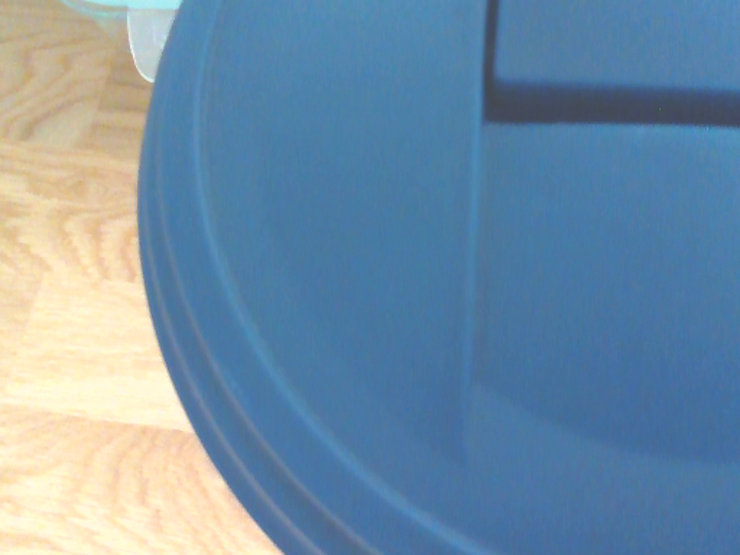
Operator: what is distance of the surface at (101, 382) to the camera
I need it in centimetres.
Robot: The surface at (101, 382) sits about 31.5 cm away.
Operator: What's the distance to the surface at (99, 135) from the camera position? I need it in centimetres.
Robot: Looks like 34.7 cm.
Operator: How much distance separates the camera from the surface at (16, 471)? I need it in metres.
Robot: Somewhere near 0.307 m.
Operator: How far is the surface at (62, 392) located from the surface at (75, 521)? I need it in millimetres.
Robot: 45 mm
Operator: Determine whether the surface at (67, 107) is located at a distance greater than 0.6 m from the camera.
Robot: Nope
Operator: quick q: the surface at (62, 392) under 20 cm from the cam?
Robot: Nope
